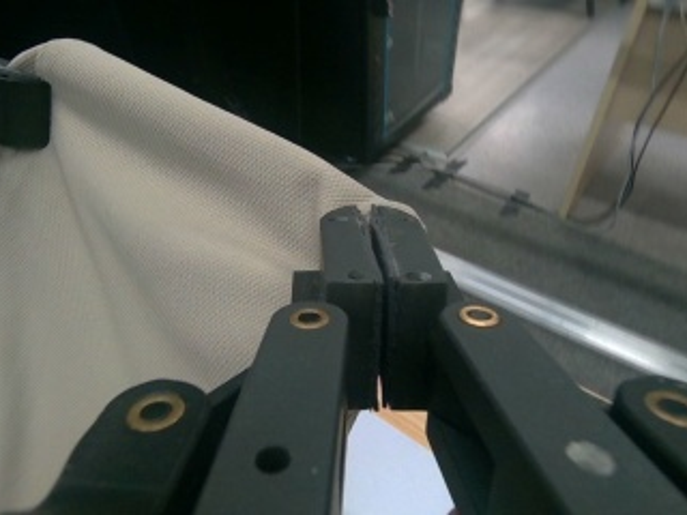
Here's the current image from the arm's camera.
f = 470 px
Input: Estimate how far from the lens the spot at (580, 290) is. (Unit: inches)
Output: 48.1 inches or so.
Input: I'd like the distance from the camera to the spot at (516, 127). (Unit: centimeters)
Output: Somewhere near 181.8 centimeters.
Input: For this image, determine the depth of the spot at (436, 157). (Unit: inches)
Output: I'd estimate 66.4 inches.
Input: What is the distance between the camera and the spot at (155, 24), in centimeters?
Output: Roughly 117.6 centimeters.
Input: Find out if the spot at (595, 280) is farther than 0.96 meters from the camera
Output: Yep
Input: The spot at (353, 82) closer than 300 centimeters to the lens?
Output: Yep
